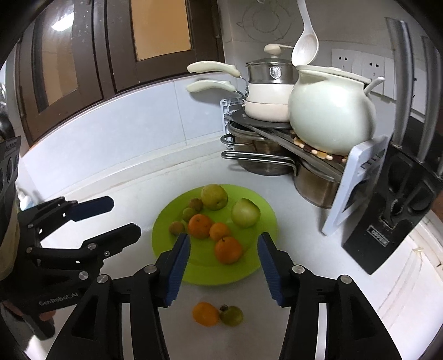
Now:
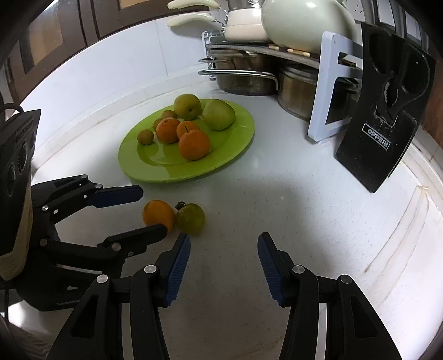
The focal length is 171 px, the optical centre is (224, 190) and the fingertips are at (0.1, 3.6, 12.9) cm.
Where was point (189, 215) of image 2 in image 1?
[232, 316]
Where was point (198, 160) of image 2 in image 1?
[232, 264]
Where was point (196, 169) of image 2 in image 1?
[232, 274]
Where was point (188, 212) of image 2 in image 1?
[231, 313]
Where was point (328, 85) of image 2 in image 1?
[346, 197]
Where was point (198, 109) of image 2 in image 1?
[224, 201]
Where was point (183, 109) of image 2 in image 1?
[211, 202]
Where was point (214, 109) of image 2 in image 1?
[242, 210]
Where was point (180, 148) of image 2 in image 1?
[215, 252]
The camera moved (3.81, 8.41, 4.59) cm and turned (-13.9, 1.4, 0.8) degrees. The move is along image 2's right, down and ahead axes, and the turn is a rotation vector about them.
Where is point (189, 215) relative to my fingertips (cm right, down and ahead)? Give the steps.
Same point in image 1: (232, 316)
Lens distortion: too large to triangulate
Depth ≈ 14.9 cm
Right of the camera = (x - centre x) * depth / focal length = (189 - 224) * 14.9 / 171 = -3.0 cm
Down from the camera = (y - centre y) * depth / focal length = (215 - 190) * 14.9 / 171 = 2.2 cm
Offset = (right, down, depth) - fingertips = (-3.0, 2.2, 14.9) - (0.1, 3.6, 12.9) = (-3.1, -1.4, 2.0) cm
Between the fingers? no
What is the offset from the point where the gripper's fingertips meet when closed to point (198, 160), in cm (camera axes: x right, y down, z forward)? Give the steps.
Same point in image 1: (232, 264)
Lens distortion: too large to triangulate
Depth ≈ 20.4 cm
Right of the camera = (x - centre x) * depth / focal length = (198 - 224) * 20.4 / 171 = -3.1 cm
Down from the camera = (y - centre y) * depth / focal length = (160 - 190) * 20.4 / 171 = -3.6 cm
Offset = (right, down, depth) - fingertips = (-3.1, -3.6, 20.4) - (0.1, 3.6, 12.9) = (-3.2, -7.2, 7.5) cm
Between the fingers? no
